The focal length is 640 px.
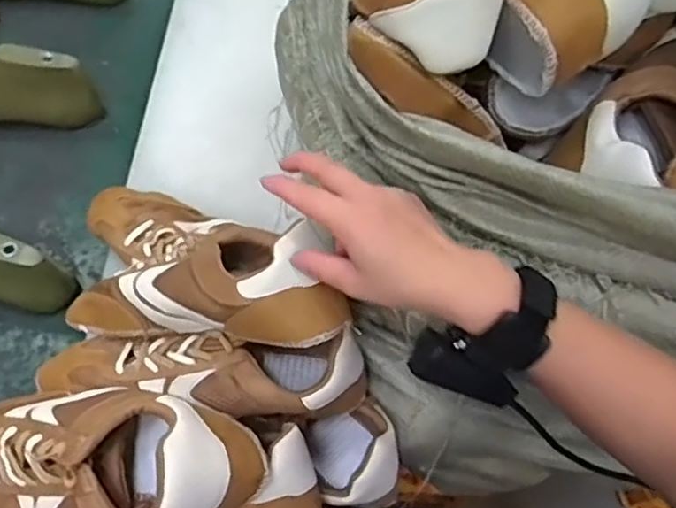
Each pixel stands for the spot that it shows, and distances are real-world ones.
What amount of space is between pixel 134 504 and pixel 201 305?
0.491 feet

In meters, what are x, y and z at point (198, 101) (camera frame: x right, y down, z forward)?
(-0.170, -0.184, 0.778)

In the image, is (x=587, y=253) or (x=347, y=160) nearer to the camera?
(x=587, y=253)

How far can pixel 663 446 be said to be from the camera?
374 millimetres

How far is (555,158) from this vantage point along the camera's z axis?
19.62 inches

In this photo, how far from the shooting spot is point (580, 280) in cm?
44.3

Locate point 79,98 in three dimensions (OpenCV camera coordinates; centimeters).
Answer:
(-32.3, -19.3, 78.8)

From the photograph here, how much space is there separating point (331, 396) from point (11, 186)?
51.8 centimetres

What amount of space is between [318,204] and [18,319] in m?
0.43

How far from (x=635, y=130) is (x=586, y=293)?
0.15 meters

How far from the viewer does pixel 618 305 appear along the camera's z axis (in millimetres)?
438

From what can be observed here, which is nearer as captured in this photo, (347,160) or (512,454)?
(347,160)

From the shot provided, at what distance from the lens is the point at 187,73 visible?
0.80m

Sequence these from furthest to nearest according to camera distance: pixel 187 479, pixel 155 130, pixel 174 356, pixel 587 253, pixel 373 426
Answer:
pixel 155 130
pixel 373 426
pixel 174 356
pixel 587 253
pixel 187 479

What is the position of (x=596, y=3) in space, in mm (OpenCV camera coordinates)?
(146, -142, 386)

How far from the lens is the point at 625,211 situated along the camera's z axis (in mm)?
392

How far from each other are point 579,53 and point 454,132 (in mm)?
85

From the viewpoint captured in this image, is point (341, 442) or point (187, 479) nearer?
point (187, 479)

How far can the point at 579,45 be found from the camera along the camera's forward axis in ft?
1.31

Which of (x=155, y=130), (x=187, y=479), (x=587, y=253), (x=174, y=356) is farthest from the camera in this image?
(x=155, y=130)

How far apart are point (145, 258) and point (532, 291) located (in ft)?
1.27

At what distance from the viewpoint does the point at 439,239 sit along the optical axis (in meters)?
0.40

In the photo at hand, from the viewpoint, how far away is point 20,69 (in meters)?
0.75
